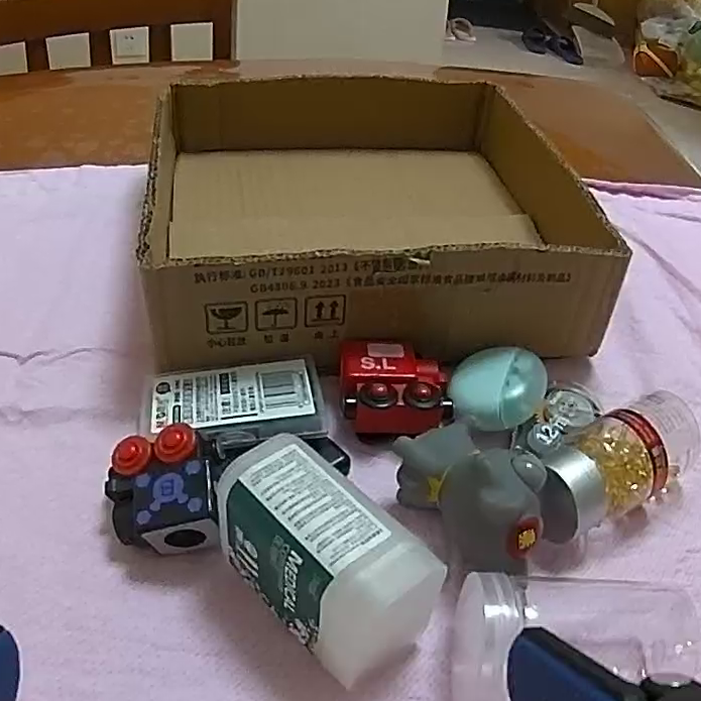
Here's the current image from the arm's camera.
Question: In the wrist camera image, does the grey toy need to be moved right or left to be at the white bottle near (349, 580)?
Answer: Left

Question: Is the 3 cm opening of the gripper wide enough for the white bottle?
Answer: No

